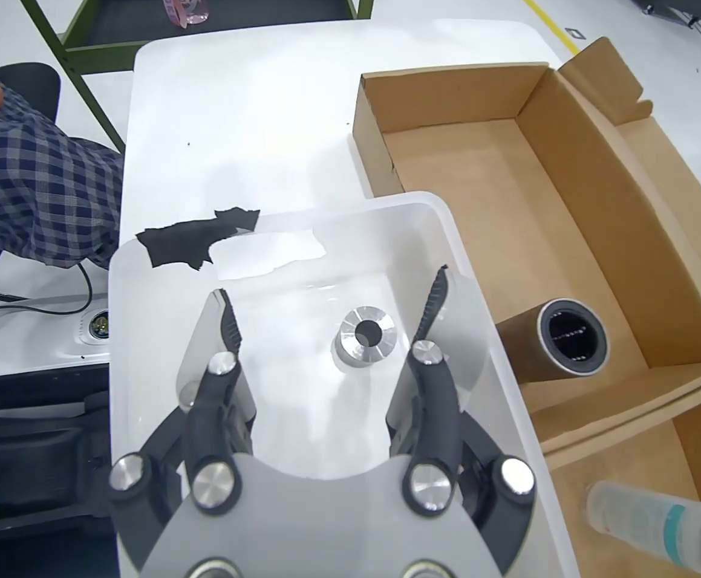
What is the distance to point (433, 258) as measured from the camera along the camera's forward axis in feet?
0.622

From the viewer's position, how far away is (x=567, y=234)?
295 millimetres

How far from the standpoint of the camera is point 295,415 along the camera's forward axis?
219 millimetres

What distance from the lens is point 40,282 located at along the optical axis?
0.737 metres

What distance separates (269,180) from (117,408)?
0.233 m

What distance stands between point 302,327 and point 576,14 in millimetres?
2809

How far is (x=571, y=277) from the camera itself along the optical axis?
0.279 metres

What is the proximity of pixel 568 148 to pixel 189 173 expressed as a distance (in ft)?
1.280

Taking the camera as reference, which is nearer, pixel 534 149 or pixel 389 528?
pixel 389 528

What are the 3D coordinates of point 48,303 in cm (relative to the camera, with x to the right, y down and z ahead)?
(-51.8, 2.6, 44.3)

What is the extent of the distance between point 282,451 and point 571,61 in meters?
0.461

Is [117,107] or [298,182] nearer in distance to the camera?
[298,182]

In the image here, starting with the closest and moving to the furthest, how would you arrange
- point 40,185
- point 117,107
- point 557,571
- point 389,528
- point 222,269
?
point 389,528
point 557,571
point 222,269
point 40,185
point 117,107

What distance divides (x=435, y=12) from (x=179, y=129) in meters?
1.932

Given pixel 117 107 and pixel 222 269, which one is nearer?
pixel 222 269

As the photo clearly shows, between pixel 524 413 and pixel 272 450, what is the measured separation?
0.554 feet

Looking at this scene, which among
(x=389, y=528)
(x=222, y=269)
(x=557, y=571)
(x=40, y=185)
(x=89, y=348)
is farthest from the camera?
(x=89, y=348)

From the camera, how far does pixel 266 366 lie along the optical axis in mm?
228

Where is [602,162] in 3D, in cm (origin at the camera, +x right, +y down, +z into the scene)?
(23.6, -11.8, 26.5)

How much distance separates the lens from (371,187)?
292mm

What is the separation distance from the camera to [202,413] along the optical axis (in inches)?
2.85

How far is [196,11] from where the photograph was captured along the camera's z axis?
2.037 ft

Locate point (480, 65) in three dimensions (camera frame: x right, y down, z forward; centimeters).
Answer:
(12.6, -21.7, 27.2)
